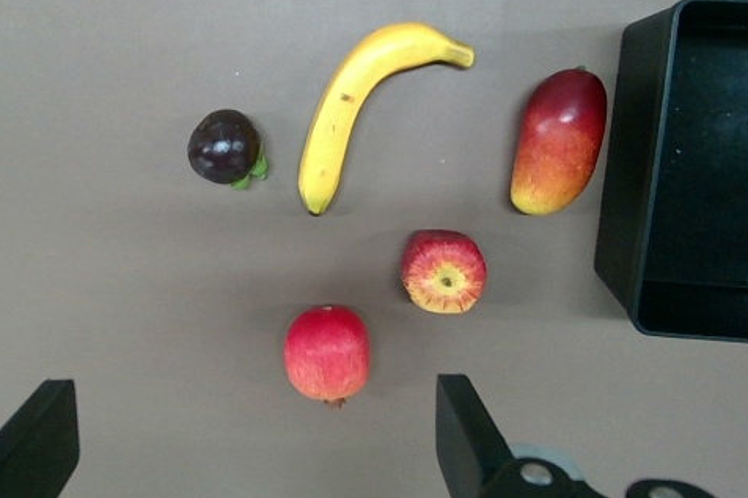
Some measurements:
- If we want the dark purple fruit at pixel (x=225, y=145) and the banana less likely to touch, which way should the dark purple fruit at pixel (x=225, y=145) be nudged sideways in the picture, left or right?
(1) right (2) left
- (2) left
- Which direction, left or right, would you tug the dark purple fruit at pixel (x=225, y=145) to get it farther from the middle of the image?
(1) left (2) right
- (1) left
- On the horizontal interval spanning the centers of the pomegranate and the apple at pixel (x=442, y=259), which end, left or right, is the apple at?
(1) left (2) right
- (2) right
- Exchanging the pomegranate with the apple, does the pomegranate travel toward the image's right or left side?
(1) right (2) left
- (1) right
